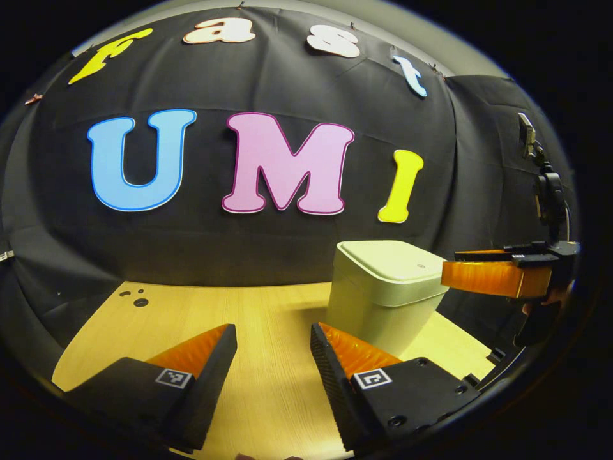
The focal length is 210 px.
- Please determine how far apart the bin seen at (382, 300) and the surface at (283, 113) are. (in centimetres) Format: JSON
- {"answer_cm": 52.7}
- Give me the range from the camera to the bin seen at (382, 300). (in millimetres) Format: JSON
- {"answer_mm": 272}
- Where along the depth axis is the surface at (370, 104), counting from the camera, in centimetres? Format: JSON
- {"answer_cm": 52.3}
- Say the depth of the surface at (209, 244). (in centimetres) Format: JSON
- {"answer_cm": 52.2}
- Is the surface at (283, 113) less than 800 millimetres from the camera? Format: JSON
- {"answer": true}
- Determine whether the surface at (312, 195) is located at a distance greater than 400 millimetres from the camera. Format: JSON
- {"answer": true}
